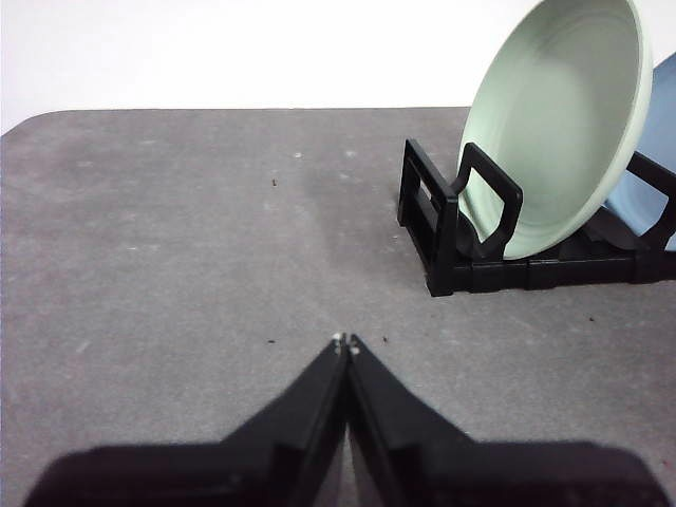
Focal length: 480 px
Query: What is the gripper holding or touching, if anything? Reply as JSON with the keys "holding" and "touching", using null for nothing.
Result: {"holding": null, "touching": null}
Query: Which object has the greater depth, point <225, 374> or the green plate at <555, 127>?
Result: the green plate at <555, 127>
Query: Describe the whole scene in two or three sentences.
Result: A black rack stands on a grey, speckled surface at the right, holding a pale green plate and a blue one that is partly out of view. The rest of the surface is mostly bare, with a plain white background behind it. Dark gripper fingers show at the bottom of the view.
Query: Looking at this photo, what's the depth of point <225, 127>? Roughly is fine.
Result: 25 inches
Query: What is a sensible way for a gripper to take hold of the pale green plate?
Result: Gently pinch its rim.
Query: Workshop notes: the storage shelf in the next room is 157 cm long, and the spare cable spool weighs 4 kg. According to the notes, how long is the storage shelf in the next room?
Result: The storage shelf is 157 cm long.
